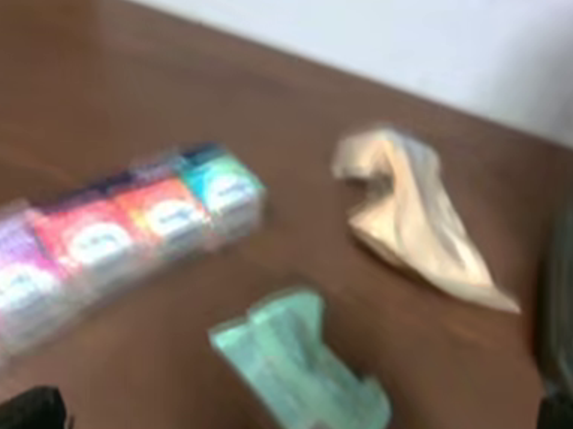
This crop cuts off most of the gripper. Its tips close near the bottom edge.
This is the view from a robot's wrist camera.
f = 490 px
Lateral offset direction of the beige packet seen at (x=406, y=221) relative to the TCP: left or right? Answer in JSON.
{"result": "right"}

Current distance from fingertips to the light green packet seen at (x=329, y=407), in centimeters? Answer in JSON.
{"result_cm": 20.8}

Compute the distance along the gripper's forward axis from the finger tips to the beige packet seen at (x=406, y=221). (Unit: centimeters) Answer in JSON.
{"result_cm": 29.3}

